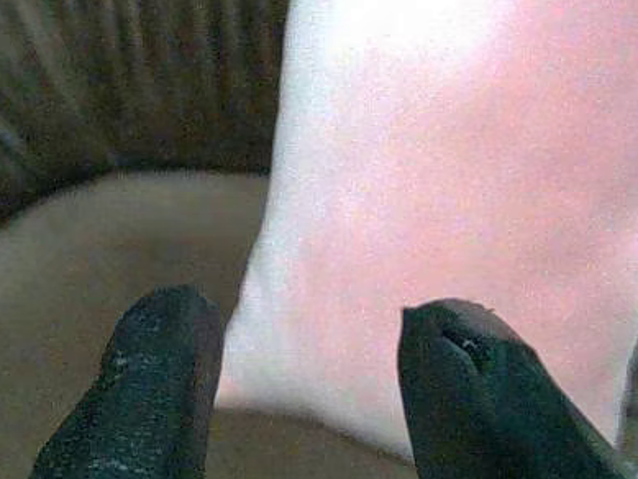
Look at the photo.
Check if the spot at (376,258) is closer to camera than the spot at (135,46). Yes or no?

Yes.

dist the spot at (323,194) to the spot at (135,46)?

Around 33.4 cm.

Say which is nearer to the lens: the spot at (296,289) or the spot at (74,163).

The spot at (296,289).

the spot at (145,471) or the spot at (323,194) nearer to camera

The spot at (145,471).

